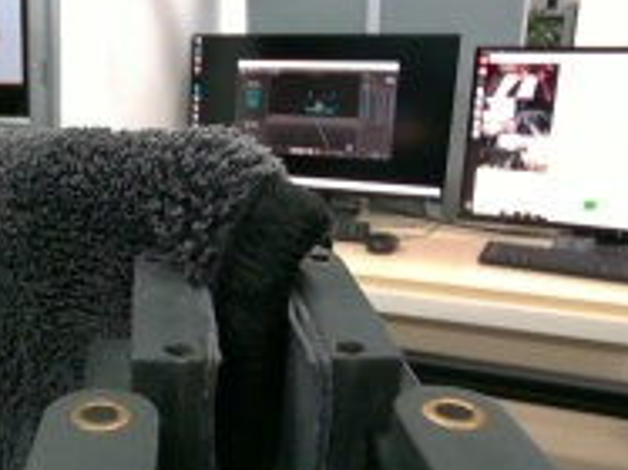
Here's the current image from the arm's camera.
Input: How far back from the lens is the point at (397, 119)? Report lengths in meters. Digits only.
Output: 1.69
Input: Give the depth of the point at (256, 159) relative to the camera. Report lengths in meters. Digits only.
Output: 0.10
Input: hey which is further back, the point at (142, 297) or the point at (297, 72)
Output: point at (297, 72)
Input: Depth to the point at (515, 276), please. Report lengths in meters. Digits only.
Output: 1.39
